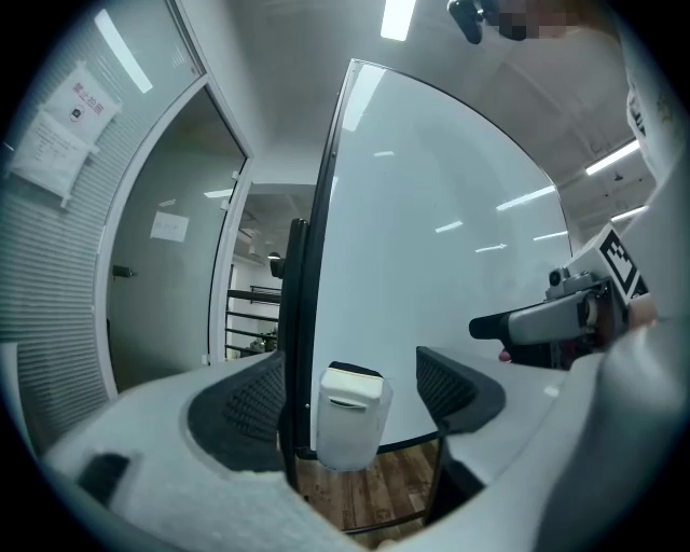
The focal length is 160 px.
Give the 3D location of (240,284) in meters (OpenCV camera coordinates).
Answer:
(-3.131, 0.273, 4.244)

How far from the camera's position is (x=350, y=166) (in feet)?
0.667

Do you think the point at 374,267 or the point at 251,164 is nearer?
the point at 374,267

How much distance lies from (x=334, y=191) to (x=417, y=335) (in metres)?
0.218

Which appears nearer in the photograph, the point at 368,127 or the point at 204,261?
the point at 368,127

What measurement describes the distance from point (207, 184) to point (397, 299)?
1.573 metres

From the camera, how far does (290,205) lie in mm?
3172

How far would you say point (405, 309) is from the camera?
198mm

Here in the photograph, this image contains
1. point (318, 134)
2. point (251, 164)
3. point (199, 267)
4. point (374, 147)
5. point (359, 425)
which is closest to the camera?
point (359, 425)

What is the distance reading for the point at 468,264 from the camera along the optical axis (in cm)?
22.6

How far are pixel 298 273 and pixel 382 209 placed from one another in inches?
5.32

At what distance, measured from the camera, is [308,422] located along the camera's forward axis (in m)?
0.159

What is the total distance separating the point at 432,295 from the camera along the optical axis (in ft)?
0.682

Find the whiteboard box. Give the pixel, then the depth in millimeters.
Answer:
[347, 422], 110 millimeters

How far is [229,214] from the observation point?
1271 mm

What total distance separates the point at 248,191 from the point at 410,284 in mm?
1881

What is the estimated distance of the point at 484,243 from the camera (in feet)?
0.783

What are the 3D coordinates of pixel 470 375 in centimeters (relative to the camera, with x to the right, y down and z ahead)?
(4.7, 3.9, 4.8)
